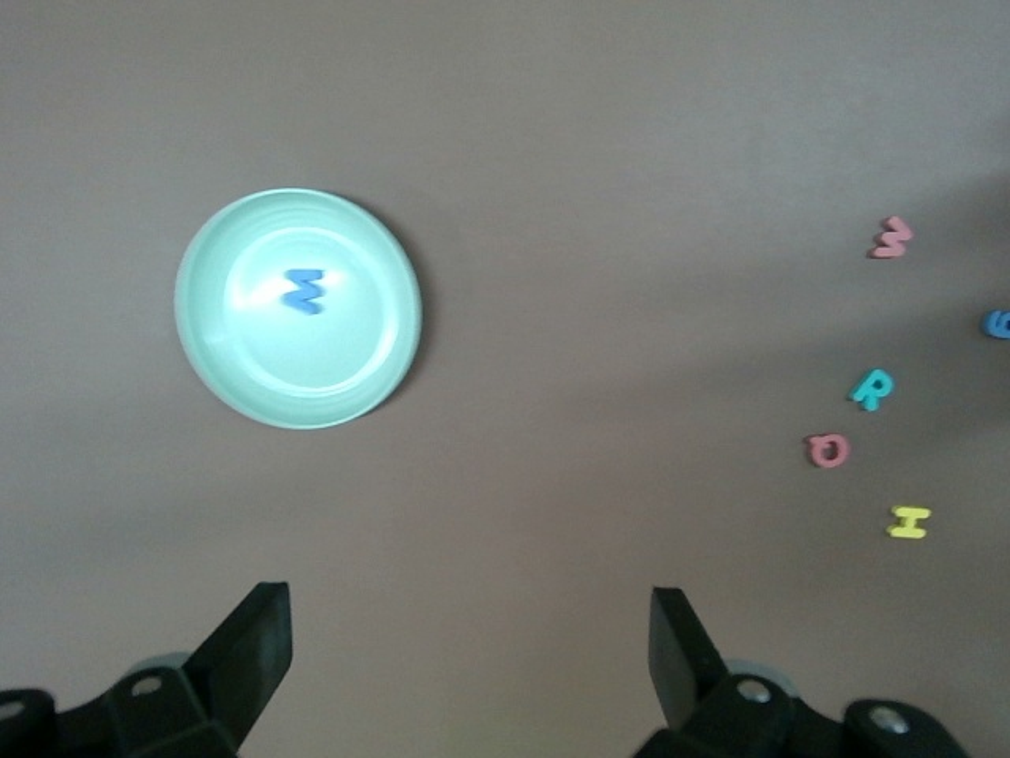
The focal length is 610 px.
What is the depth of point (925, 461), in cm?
57.5
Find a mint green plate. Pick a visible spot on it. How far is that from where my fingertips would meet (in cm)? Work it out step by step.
Where the fingertips would meet: at (471, 617), depth ≈ 16.4 cm
Mint green plate: at (300, 299), depth ≈ 52.2 cm
Ahead = object depth − fingertip depth = 52.2 − 16.4 = 35.8 cm
Right of the fingertips ≈ -16.9 cm
Down from the fingertips ≈ -13.6 cm
Straight-line distance = √(ahead² + right² + down²) = √(35.8² + (-16.9)² + (-13.6)²) = 41.9 cm
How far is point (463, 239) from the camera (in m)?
0.52
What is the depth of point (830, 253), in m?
0.53
